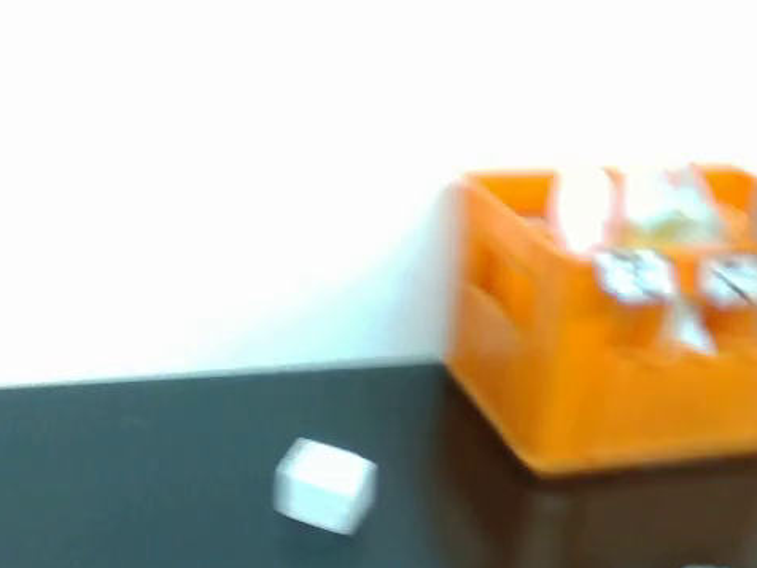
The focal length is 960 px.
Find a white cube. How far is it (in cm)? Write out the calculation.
Position in the image: (323, 489)
Endpoints: (312, 523), (336, 449)
Apparent size = √((336 − 312)² + (523 − 449)²) = 78 px
Real size ≈ 4.2 cm
Distance from the camera = focal length × real size / apparent size = 960 × 4.2 / 78 = 51.7 cm
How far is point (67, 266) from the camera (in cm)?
57.6
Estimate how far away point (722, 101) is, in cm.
64.7
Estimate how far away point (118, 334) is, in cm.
60.7
